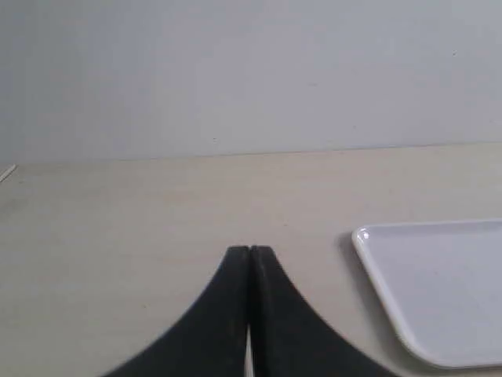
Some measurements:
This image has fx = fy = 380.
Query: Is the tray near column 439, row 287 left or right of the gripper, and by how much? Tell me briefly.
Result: 18.9cm right, approximately.
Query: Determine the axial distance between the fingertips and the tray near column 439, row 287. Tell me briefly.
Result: About 22.5cm along the axis.
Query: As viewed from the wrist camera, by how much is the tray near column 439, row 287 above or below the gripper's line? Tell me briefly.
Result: Estimate: 17.4cm down.
